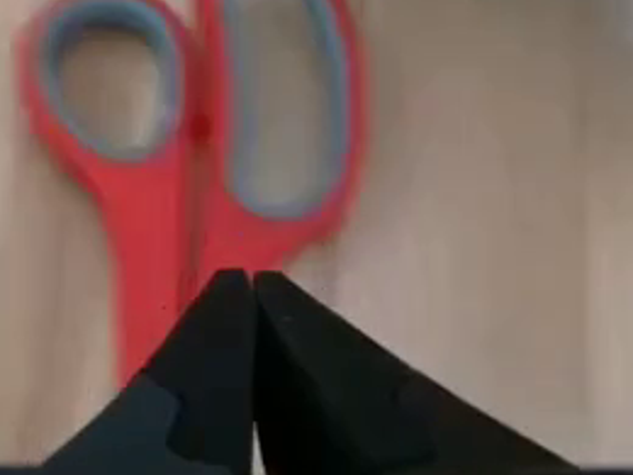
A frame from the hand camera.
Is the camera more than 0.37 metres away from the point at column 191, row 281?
No.

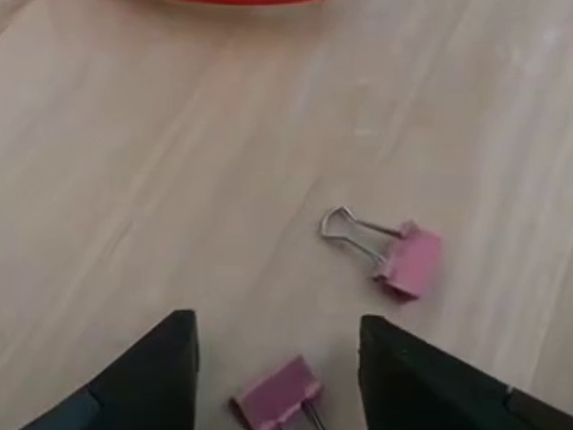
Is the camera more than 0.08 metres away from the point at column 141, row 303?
Yes.

